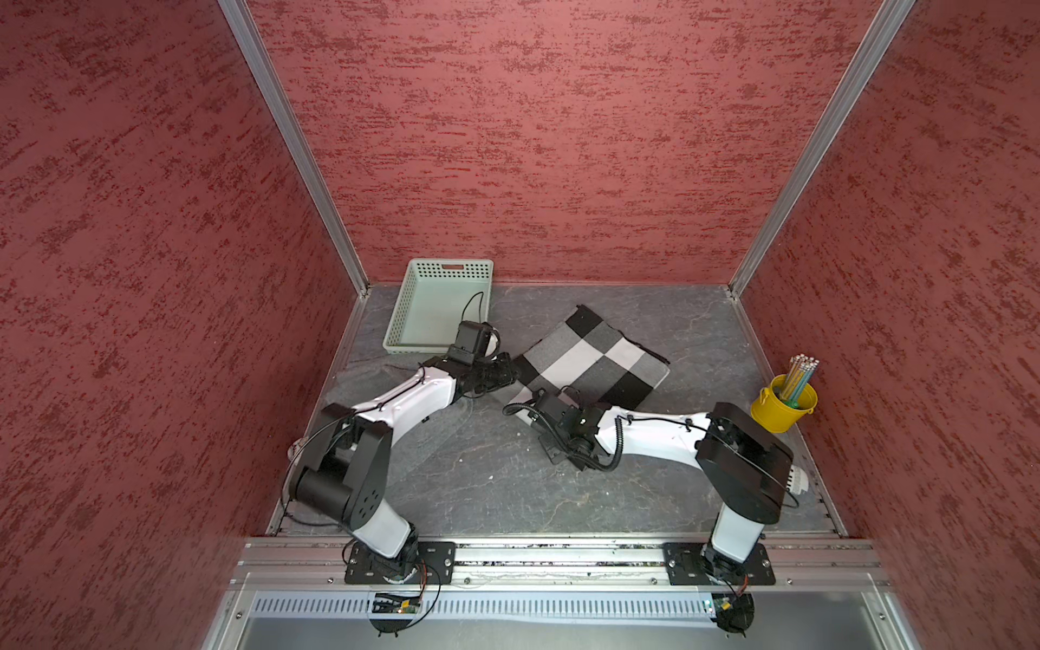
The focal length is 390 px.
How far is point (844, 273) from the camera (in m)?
0.849
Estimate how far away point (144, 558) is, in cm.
57.0
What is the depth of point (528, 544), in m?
0.789
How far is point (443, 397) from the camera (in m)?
0.628
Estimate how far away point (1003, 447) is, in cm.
56.1
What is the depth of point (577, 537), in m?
0.804
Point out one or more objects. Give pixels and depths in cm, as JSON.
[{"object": "colored pencils bundle", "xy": [800, 368], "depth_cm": 84.8}, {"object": "aluminium base rail", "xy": [258, 564], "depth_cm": 76.8}]
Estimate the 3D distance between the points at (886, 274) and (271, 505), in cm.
133.8
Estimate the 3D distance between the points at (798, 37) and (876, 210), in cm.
36.9
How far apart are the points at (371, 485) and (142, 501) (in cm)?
39.1
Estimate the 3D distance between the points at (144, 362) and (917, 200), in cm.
127.6
